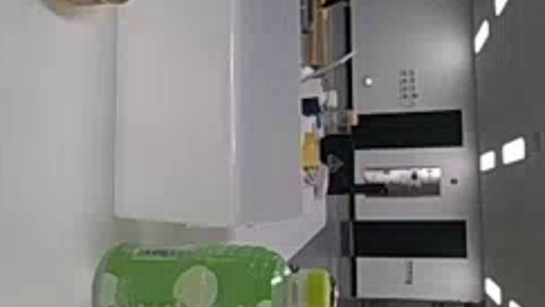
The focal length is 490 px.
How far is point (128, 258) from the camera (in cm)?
32.9
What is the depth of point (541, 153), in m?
5.46
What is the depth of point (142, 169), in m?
0.34
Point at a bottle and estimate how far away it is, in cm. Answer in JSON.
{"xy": [211, 294], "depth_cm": 30.7}
